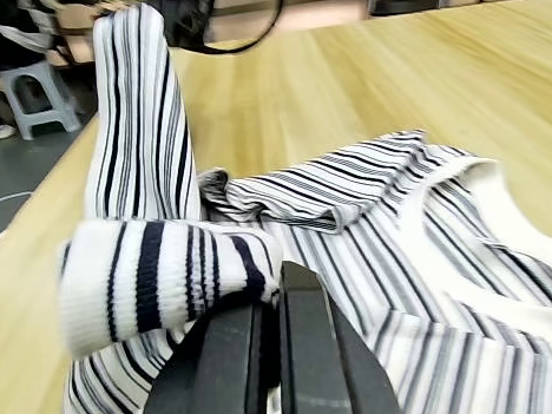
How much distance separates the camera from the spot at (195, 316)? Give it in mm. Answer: 67 mm or so.
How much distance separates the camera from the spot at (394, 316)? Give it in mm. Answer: 176 mm or so.
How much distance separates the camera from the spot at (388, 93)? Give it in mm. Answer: 434 mm or so.
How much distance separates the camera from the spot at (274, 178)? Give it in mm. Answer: 296 mm or so.
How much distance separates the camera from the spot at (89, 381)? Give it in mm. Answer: 159 mm or so.
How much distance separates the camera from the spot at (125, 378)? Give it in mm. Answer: 156 mm or so.
